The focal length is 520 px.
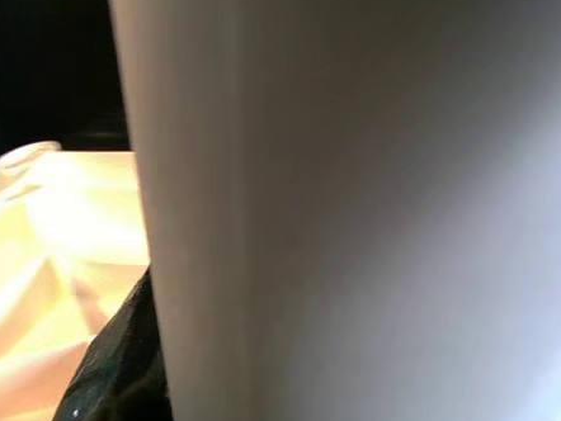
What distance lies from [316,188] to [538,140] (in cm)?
2.1

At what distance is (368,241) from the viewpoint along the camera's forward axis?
51mm

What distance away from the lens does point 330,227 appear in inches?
2.00

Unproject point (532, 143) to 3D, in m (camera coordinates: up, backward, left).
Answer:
(0.006, -0.048, -0.024)

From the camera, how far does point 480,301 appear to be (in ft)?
0.178

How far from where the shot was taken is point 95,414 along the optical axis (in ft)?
0.196

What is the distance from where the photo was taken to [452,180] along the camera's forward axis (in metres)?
0.049

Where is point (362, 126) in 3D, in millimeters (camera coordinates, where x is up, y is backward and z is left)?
(8, -47, -7)

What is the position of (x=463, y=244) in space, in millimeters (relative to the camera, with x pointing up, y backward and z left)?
(-3, -51, -18)

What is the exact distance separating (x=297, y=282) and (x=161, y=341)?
22 millimetres

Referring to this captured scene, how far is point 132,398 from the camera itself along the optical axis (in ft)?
0.203

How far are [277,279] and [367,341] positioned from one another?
0.039ft

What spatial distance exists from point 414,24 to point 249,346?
37mm

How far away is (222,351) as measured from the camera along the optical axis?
0.058 meters

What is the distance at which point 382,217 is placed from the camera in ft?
0.165

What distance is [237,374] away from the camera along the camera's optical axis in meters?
0.058

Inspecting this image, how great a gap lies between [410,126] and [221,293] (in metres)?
0.027
